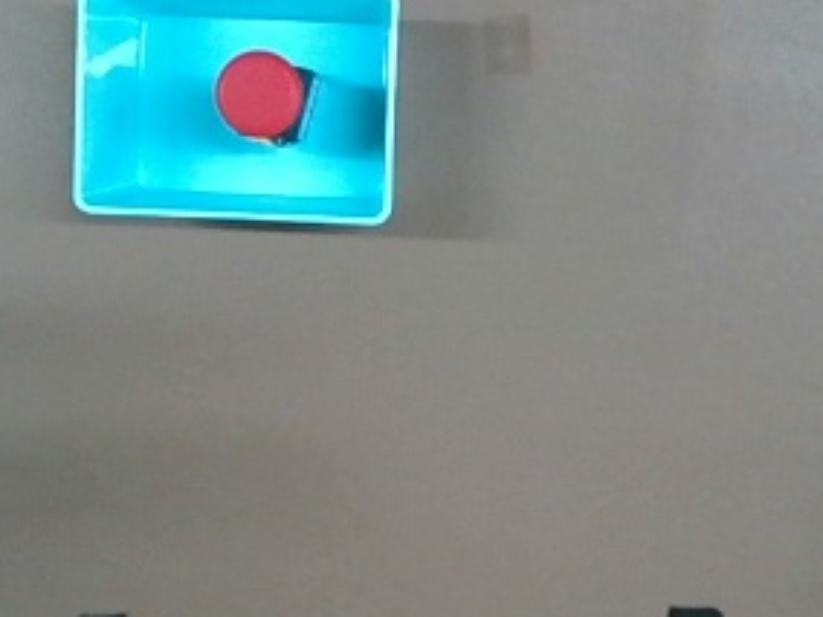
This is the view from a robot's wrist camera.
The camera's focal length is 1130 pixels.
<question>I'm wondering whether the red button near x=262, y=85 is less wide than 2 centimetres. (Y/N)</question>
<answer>N.</answer>
